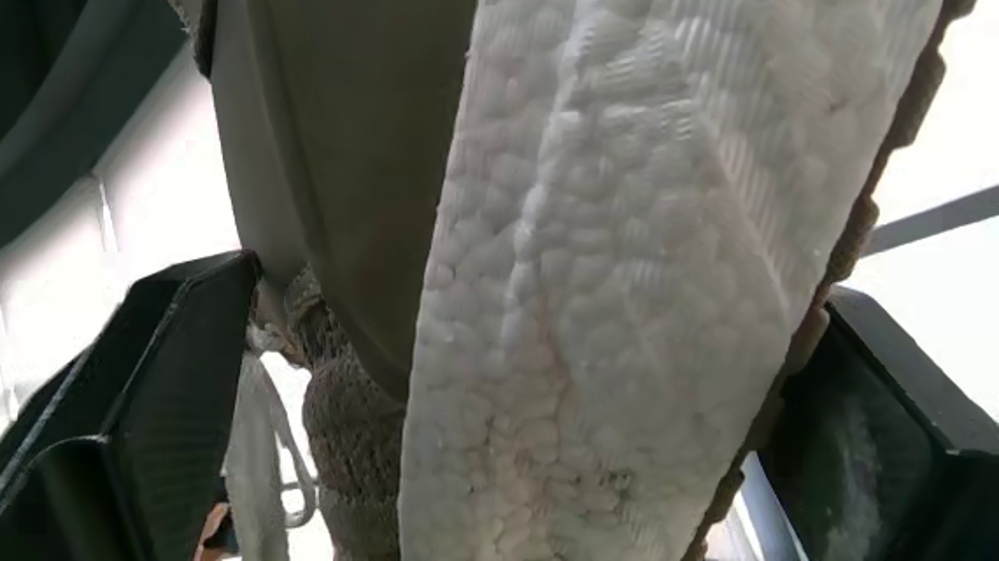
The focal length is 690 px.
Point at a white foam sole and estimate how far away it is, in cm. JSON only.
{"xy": [708, 7], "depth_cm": 6.0}
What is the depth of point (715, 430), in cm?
7.1
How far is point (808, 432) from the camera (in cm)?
7.7
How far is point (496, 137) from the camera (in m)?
0.063
